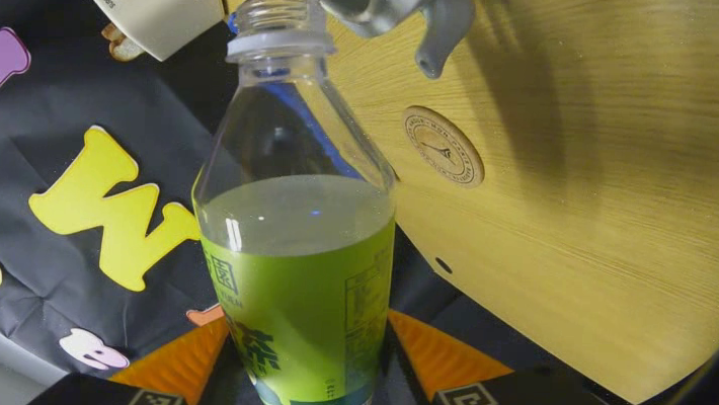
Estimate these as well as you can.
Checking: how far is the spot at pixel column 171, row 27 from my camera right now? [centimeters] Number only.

33

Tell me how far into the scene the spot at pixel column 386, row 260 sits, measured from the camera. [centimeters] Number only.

10

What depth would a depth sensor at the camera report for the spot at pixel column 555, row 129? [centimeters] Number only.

18

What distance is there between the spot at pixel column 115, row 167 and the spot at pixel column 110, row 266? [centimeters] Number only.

26

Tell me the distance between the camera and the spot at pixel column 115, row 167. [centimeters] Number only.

48

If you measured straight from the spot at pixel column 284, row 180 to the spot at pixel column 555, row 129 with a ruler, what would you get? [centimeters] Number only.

18

